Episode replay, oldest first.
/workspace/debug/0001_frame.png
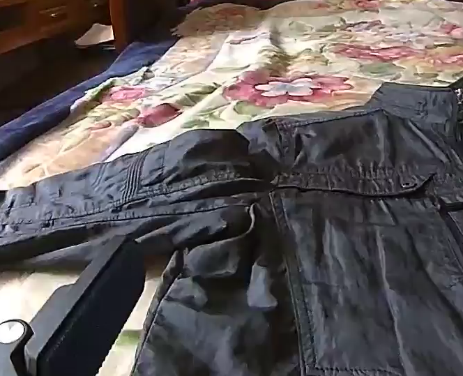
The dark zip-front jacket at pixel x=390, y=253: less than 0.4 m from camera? Yes
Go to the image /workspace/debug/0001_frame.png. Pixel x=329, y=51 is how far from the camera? I'd estimate 0.906 m.
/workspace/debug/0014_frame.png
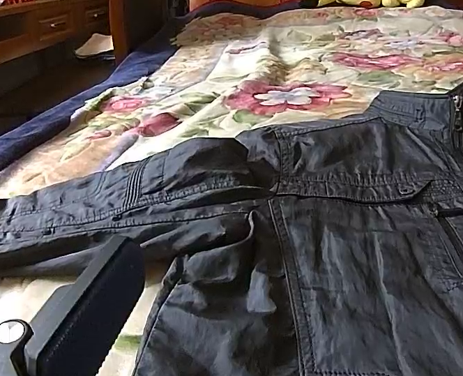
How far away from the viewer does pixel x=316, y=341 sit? Roughly 0.232 m.
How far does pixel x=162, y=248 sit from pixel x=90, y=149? About 0.301 m apart.
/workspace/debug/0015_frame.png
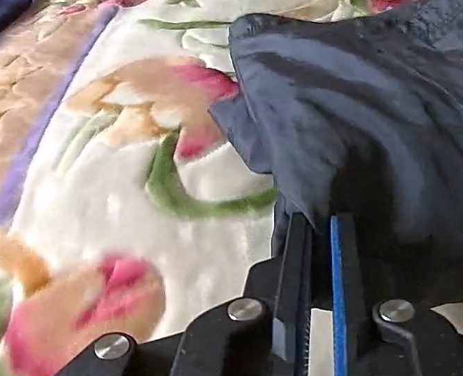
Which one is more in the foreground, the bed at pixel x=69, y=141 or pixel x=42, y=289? It's pixel x=42, y=289.
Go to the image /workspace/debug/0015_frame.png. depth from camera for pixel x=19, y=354 Roughly 0.166 m from the viewpoint.
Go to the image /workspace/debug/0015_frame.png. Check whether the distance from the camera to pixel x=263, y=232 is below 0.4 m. Yes
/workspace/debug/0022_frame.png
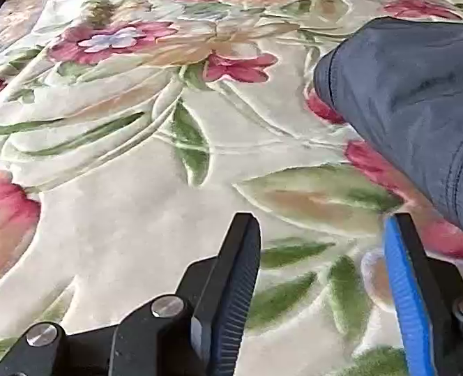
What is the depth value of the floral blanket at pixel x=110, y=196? The depth is 0.315 m.
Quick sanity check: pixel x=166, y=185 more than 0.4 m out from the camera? No
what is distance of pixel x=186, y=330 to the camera Estimated at 0.080 m.
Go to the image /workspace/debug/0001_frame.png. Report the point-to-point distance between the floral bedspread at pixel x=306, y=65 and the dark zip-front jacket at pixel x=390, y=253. Around 0.589 m.
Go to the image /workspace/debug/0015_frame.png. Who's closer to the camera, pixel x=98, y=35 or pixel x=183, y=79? That would be pixel x=183, y=79.
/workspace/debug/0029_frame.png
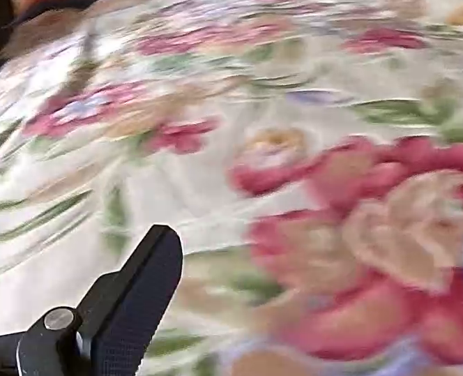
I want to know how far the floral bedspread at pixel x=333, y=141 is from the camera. Somewhere near 0.437 m.
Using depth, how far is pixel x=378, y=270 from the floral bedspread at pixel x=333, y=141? Approximately 0.185 m.
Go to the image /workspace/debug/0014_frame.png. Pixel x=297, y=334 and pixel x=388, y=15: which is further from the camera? Looks like pixel x=388, y=15.
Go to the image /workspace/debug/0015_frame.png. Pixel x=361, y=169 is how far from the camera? 0.121 m or so.
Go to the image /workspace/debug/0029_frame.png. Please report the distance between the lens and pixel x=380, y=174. 0.374 m or so.
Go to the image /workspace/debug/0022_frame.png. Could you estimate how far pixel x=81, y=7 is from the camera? 0.825 m, roughly.
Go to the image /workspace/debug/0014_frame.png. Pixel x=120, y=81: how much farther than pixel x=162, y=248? Approximately 0.647 m.
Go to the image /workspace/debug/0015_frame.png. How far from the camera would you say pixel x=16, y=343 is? About 0.170 m from the camera.
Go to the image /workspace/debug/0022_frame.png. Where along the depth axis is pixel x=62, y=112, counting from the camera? It's roughly 0.434 m from the lens.
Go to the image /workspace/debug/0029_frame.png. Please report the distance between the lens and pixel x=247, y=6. Roughly 1.084 m from the viewpoint.
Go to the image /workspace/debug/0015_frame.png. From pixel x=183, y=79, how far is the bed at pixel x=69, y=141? Somewhere around 0.109 m.
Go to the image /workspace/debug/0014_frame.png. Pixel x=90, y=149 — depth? Its depth is about 0.566 m.
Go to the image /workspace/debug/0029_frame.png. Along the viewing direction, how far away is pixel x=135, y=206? Maybe 0.420 m.
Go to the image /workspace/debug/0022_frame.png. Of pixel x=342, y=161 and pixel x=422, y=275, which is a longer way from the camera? Probably pixel x=342, y=161.
